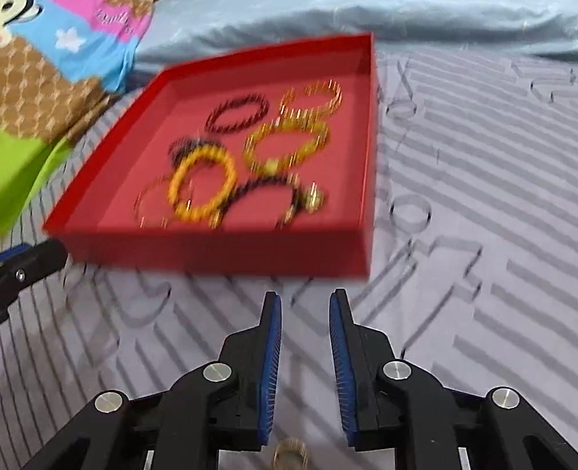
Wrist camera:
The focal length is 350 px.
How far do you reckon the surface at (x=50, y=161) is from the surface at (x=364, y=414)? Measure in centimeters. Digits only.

51.7

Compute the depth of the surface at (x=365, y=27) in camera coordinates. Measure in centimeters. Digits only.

41.2

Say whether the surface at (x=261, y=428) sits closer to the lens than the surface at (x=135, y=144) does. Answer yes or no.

Yes.

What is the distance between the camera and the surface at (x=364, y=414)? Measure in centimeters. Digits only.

7.0

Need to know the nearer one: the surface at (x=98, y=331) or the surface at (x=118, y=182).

surface at (x=98, y=331)

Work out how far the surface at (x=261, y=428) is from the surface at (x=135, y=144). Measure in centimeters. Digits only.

33.3

